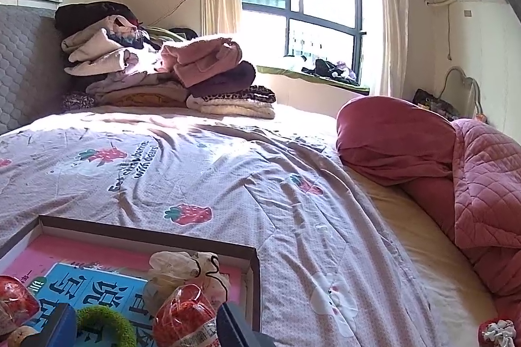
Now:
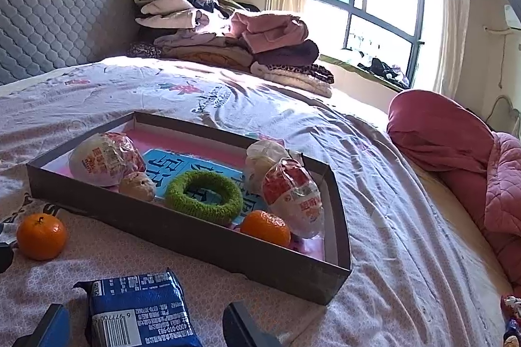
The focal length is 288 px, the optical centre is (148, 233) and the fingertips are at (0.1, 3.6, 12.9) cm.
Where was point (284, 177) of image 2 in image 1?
[173, 325]
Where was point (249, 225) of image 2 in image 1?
out of view
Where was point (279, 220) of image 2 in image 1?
out of view
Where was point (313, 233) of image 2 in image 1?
out of view
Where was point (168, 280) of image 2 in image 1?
out of view
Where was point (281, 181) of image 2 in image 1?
[169, 329]
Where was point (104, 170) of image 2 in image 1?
out of view
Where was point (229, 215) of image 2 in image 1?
out of view
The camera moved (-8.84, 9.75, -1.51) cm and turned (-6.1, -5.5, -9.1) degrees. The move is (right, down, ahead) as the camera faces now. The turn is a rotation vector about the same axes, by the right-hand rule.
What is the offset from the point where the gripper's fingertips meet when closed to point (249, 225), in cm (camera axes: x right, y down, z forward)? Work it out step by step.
Same point in image 1: out of view, so can't triangulate
Depth ~ 20.9 cm
Right of the camera ~ 7.7 cm
Down from the camera ~ -0.6 cm
From the fingertips = (right, down, depth) - fingertips = (7.7, -0.6, 20.9) - (0.1, 3.6, 12.9) = (7.6, -4.2, 8.0) cm
If I closed now, would that point be between the fingertips? no
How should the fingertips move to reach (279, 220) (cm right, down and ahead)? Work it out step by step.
Same point in image 1: out of view, so can't triangulate
Depth ~ 20.4 cm
Right of the camera ~ 10.1 cm
Down from the camera ~ -1.0 cm
From the fingertips = (right, down, depth) - fingertips = (10.1, -1.0, 20.4) - (0.1, 3.6, 12.9) = (10.0, -4.6, 7.5) cm
If I closed now, would that point be between the fingertips? no
